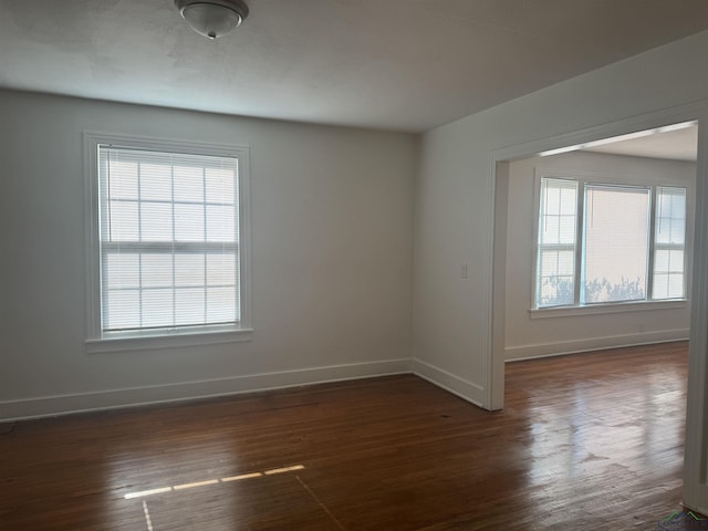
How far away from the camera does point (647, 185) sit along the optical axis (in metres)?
6.45

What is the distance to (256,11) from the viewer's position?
2.27 metres

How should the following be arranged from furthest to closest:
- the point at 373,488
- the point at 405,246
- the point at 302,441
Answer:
the point at 405,246, the point at 302,441, the point at 373,488

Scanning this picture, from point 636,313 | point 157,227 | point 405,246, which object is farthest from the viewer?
point 636,313

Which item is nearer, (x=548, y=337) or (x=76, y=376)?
(x=76, y=376)

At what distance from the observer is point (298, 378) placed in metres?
4.62

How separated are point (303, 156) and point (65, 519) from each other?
334 centimetres

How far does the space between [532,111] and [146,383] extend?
3.88 meters

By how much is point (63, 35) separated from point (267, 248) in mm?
2312

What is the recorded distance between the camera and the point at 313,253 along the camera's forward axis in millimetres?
4641

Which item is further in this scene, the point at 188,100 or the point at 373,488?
the point at 188,100

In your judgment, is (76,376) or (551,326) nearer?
(76,376)

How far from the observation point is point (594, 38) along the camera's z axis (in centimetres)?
254

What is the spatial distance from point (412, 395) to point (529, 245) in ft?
8.16

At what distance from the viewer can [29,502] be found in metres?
2.55

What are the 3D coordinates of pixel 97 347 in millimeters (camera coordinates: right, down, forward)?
(-2138, 688, 3908)

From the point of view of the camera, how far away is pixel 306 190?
4.58 m

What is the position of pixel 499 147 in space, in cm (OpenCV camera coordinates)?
(120, -97, 385)

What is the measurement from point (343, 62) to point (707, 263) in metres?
2.33

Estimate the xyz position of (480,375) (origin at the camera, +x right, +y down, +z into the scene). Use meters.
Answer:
(1.11, 0.96, 4.09)

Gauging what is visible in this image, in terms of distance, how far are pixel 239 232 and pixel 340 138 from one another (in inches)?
54.4

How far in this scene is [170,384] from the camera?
4.16 meters

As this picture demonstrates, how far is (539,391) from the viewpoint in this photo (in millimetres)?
4539
